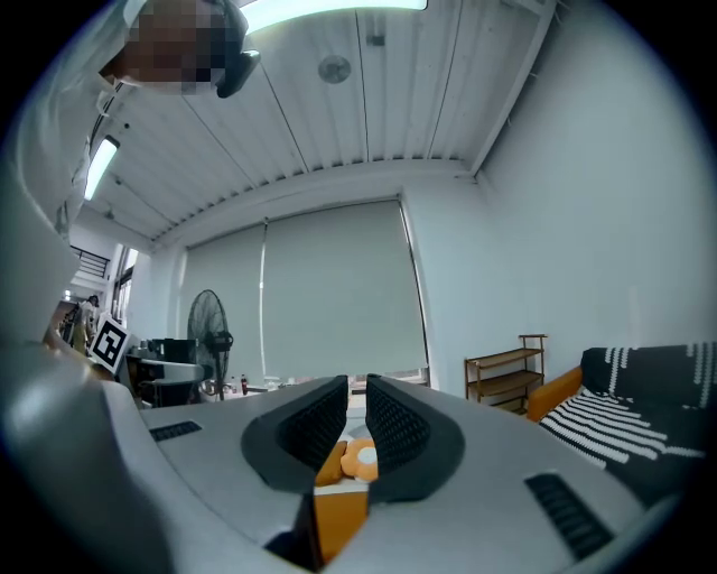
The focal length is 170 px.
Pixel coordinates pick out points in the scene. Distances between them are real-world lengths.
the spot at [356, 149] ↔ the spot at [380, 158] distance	31 centimetres
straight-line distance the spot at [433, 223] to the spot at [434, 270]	53 centimetres
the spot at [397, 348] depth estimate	159 centimetres
